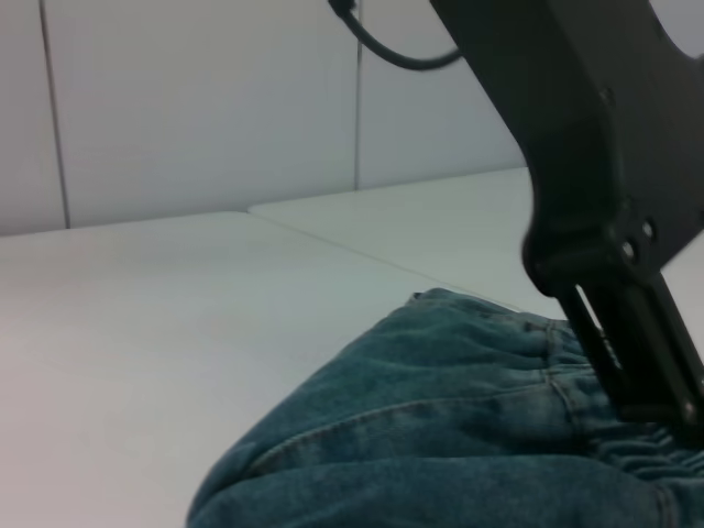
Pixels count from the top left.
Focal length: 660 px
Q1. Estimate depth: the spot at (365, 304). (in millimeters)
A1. 525 mm

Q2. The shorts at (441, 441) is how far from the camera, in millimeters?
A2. 261 mm

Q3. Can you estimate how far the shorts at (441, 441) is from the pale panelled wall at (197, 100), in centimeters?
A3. 62 cm

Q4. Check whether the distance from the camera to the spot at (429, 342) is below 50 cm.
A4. yes

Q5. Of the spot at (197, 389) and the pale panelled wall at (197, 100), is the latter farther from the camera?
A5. yes

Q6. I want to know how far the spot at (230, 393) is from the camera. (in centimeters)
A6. 38 cm

